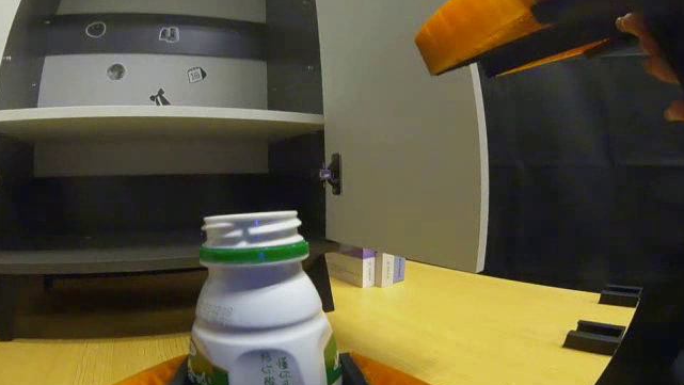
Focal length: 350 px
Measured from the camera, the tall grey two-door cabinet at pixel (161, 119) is 39 centimeters away.
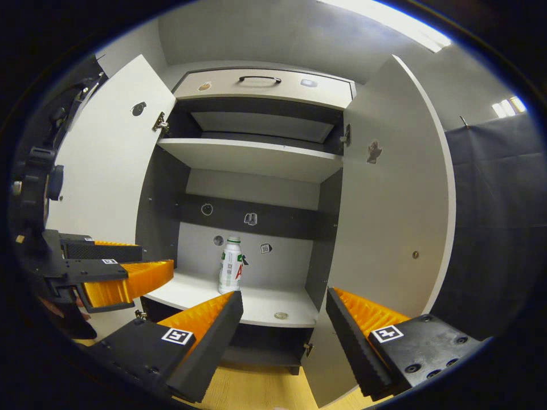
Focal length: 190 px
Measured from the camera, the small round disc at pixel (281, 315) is 38 centimeters away.
